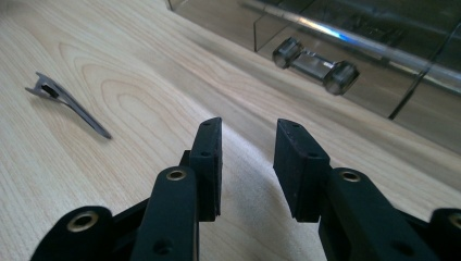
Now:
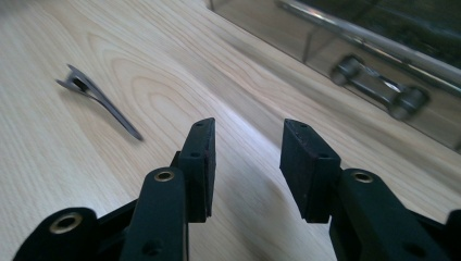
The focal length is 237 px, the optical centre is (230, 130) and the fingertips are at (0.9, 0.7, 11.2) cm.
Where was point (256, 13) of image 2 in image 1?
[221, 13]
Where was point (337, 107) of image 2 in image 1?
[296, 93]
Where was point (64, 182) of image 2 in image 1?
[34, 183]
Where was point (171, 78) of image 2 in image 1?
[139, 79]
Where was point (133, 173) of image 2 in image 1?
[101, 170]
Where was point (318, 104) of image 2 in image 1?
[278, 92]
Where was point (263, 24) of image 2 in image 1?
[227, 22]
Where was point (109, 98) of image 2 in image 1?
[78, 101]
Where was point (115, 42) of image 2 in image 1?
[86, 50]
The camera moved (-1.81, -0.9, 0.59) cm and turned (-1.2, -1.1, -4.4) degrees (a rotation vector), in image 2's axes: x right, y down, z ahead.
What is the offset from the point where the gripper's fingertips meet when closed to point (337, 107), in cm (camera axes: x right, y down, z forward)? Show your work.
In image 1: (296, 93)
Lens distortion: small
Without the rotation = (296, 93) rotated by (1.2, 1.1, 4.4) degrees = (304, 93)
Shift in x = 304 - 337 = -33 px
Pixels from centre = 304 - 230 = 74 px
Depth = (focal length * move right - pixels from centre * move ahead) / shift = (237 * (-1.81) - 74 * 0.59) / (-33) = (-428.97 - 43.66) / (-33) = -472.63 / (-33) = 14.3 cm
Right of the camera = (x - centre x) * depth / focal length = (337 - 230) * 14.3 / 237 = 6.5 cm
Down from the camera = (y - centre y) * depth / focal length = (107 - 130) * 14.3 / 237 = -1.4 cm
From the fingertips = (right, down, depth) - fingertips = (6.5, -1.4, 14.3) - (0.9, 0.7, 11.2) = (5.6, -2.1, 3.1) cm
Between the fingers? no
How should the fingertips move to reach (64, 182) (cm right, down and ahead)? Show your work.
In image 1: (34, 183)
Lens distortion: small
Without the rotation = (34, 183) rotated by (1.2, 1.1, 4.4) degrees = (39, 162)
Shift in x = 39 - 64 = -25 px
Pixels from centre = 39 - 230 = -191 px
Depth = (focal length * move right - pixels from centre * move ahead) / shift = (237 * (-1.81) - (-191) * 0.59) / (-25) = (-428.97 - (-112.69)) / (-25) = -316.28 / (-25) = 12.7 cm
Right of the camera = (x - centre x) * depth / focal length = (64 - 230) * 12.7 / 237 = -8.9 cm
Down from the camera = (y - centre y) * depth / focal length = (182 - 130) * 12.7 / 237 = 2.8 cm
From the fingertips = (right, down, depth) - fingertips = (-8.9, 2.8, 12.7) - (0.9, 0.7, 11.2) = (-9.8, 2.1, 1.5) cm
Between the fingers? no
